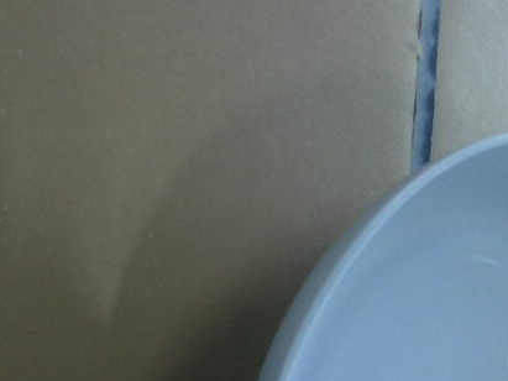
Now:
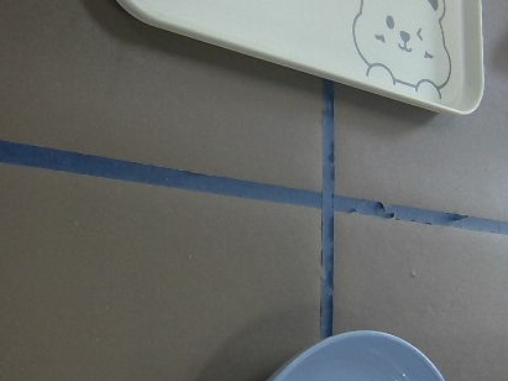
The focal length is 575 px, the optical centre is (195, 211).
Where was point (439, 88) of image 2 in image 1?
out of view
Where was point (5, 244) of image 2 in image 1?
out of view
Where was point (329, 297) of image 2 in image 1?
[429, 92]
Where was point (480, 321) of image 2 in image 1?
out of view
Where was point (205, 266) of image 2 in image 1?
[218, 5]
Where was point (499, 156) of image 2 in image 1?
out of view
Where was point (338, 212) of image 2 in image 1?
out of view
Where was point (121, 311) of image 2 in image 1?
[53, 64]
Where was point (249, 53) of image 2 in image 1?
out of view
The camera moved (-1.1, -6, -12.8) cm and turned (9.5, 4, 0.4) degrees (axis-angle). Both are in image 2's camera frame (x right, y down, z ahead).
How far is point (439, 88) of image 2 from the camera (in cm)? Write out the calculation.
In image 1: out of view, so can't triangulate
Depth: about 42.0 cm
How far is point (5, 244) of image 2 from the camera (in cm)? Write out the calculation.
In image 1: out of view, so can't triangulate
Depth: about 24.8 cm
